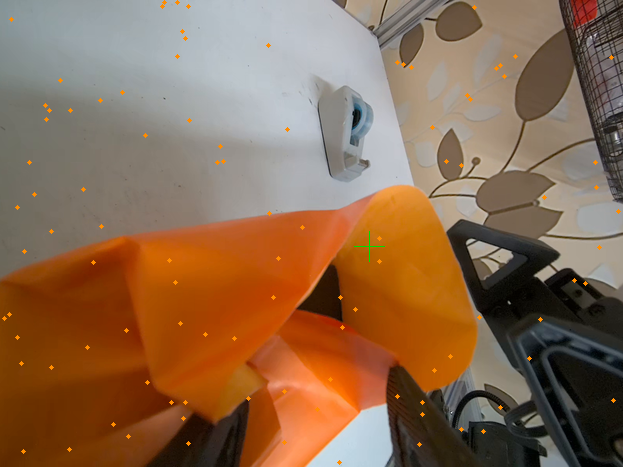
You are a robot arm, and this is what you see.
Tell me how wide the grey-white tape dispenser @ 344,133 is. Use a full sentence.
The grey-white tape dispenser @ 344,133 has a width of 67 mm.

